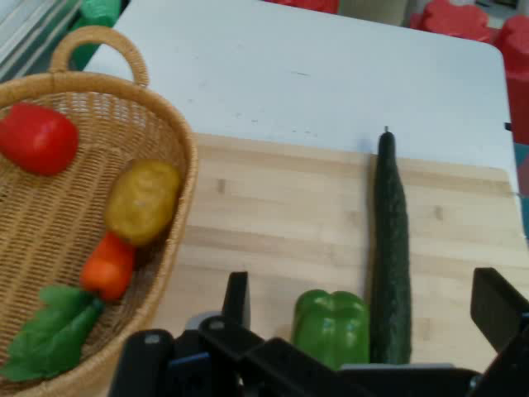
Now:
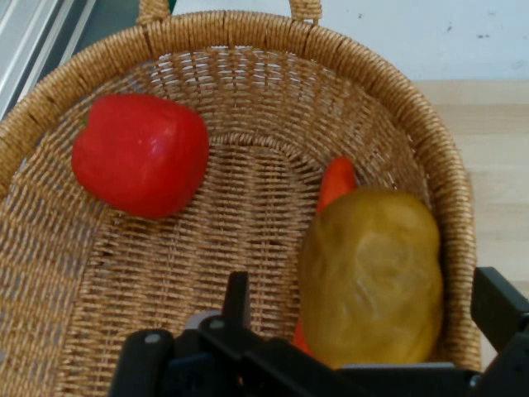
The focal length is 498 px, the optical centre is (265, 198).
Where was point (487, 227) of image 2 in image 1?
[226, 205]
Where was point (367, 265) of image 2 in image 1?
[137, 182]
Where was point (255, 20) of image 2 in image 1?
[115, 81]
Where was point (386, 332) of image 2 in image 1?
[138, 209]
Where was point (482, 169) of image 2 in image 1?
[231, 179]
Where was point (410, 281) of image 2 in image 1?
[156, 192]
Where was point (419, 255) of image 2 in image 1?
[164, 183]
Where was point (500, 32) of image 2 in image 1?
[260, 118]
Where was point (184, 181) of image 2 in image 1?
[58, 153]
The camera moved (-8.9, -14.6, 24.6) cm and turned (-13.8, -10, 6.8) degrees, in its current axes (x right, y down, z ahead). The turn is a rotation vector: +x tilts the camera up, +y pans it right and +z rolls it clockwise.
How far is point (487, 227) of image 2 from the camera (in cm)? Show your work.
Match in image 1: (226, 205)
Lens distortion: small
Corrected for the turn = (226, 205) rotated by (13.8, 10, -6.8) degrees = (307, 82)
Disparity in x = 307 - 487 = -180 px
Pixels from centre = 307 - 265 = 42 px
Depth = (focal length * move right - pixels from centre * move ahead) / disparity = (498 * (-8.9) - 42 * 24.6) / (-180) = (-4432.2 - 1033.2) / (-180) = -5465.4 / (-180) = 30.4 cm
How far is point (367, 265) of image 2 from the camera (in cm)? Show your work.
Match in image 1: (137, 182)
Lens distortion: small
Corrected for the turn = (137, 182) rotated by (13.8, 10, -6.8) degrees = (216, 71)
Disparity in y = 71 - 265 = -194 px
Pixels from centre = 71 - 198 = -127 px
Depth = (focal length * move down - pixels from centre * move ahead) / disparity = (498 * (-14.6) - (-127) * 24.6) / (-194) = (-7270.8 - (-3124.2)) / (-194) = -4146.6 / (-194) = 21.4 cm
